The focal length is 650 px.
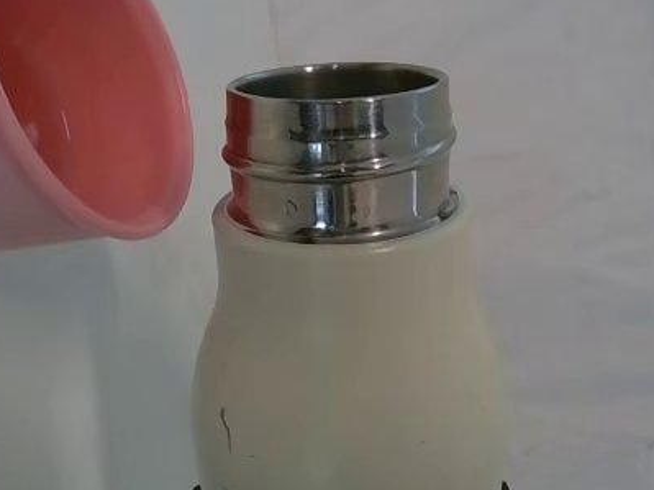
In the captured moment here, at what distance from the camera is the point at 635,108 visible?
0.41 metres

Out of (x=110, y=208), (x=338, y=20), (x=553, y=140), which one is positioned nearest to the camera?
(x=110, y=208)

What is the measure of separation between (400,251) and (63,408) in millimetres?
154

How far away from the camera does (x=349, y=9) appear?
0.48 meters

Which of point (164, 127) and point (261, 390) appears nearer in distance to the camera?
point (261, 390)

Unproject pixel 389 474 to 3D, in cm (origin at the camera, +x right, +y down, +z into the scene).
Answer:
(1.1, 4.2, 11.5)

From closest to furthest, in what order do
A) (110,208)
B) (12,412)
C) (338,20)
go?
(110,208) < (12,412) < (338,20)

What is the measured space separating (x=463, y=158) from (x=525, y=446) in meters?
0.20

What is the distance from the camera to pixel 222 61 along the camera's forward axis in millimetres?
404

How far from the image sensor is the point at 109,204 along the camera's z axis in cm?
14.7

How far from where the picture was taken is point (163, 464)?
0.847 ft

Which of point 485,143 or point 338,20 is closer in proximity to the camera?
point 485,143

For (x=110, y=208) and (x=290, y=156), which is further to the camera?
(x=110, y=208)

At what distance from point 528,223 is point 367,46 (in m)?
0.17

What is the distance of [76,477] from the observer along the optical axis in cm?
21.0

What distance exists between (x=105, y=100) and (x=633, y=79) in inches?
14.16

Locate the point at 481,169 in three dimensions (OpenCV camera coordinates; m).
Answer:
(0.105, -0.051, 0.444)

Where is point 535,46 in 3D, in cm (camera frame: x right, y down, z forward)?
(13.6, -12.9, 43.3)

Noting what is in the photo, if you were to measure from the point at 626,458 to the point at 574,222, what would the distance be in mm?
154

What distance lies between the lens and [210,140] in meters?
0.36

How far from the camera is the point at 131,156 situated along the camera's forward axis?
157 mm

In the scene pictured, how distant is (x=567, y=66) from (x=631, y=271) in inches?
5.44

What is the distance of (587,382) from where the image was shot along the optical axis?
412 millimetres
